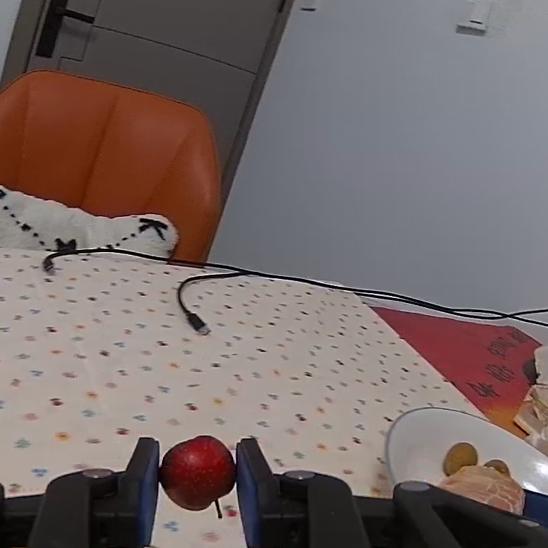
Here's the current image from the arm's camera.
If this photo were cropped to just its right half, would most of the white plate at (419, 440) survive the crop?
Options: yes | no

yes

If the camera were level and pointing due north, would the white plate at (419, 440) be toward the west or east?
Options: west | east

east

